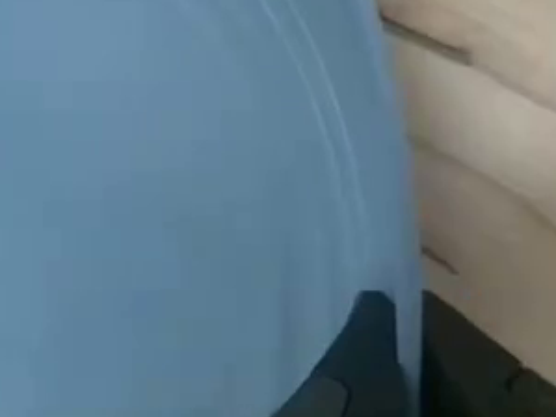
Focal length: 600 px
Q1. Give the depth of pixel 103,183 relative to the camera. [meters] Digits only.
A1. 0.137

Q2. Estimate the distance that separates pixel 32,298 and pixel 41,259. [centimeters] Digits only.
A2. 0.9

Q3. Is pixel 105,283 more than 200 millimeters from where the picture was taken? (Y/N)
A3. N

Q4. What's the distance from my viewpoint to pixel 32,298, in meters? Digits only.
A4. 0.144

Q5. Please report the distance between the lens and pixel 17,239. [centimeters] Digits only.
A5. 14.5

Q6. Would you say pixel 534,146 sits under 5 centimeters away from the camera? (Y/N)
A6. N

